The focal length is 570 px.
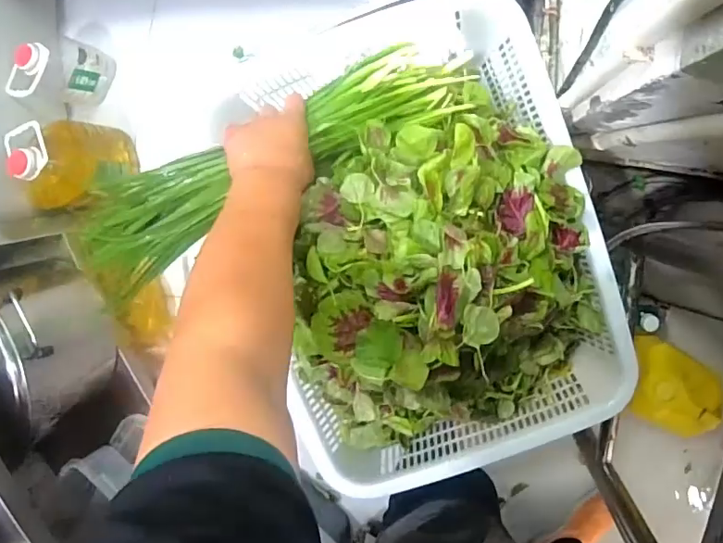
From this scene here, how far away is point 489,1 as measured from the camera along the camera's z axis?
653 mm

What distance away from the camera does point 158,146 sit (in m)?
1.143

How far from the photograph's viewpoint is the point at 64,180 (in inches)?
37.73

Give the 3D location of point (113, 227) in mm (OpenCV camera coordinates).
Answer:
(-272, -46, 575)

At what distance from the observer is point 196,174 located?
0.575 meters

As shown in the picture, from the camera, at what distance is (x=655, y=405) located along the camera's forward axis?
790 mm

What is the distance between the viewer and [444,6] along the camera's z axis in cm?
69.9

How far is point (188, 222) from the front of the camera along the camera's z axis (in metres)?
0.568

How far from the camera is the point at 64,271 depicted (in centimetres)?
97.0

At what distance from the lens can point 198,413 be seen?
275mm
